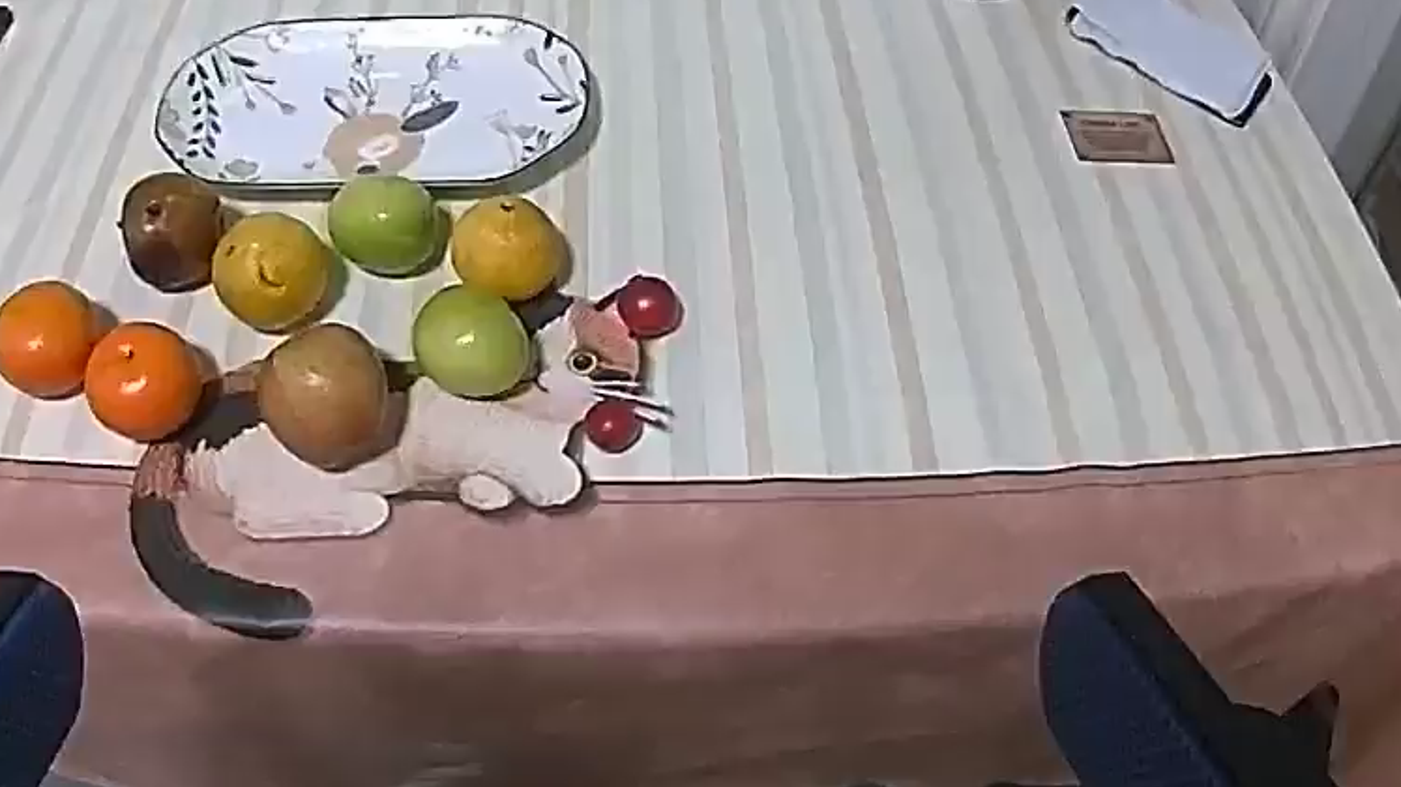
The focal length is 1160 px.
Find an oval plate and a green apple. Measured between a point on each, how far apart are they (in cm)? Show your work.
Oval plate: pixel (291, 105), depth ≈ 74.9 cm
Green apple: pixel (469, 334), depth ≈ 57.7 cm
Gap across the image ≈ 19.0 cm
Depth gap = 74.9 - 57.7 = 17.2 cm
Straight-line distance = √(gap across the image² + depth gap²) = √(19.0² + 17.2²) = 25.6 cm
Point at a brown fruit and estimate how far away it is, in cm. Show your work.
Position in the image: (323, 385)
Edge pixels: (294, 333), (359, 462)
Apparent span = √((359 - 294)² + (462 - 333)²) = 144 px
Actual span ≈ 7.0 cm
Distance from the camera = focal length · actual span / apparent span = 1160 · 7.0 / 144 = 56.4 cm
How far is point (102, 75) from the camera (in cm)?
79.0
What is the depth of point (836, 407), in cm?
58.8
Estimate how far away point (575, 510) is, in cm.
55.5
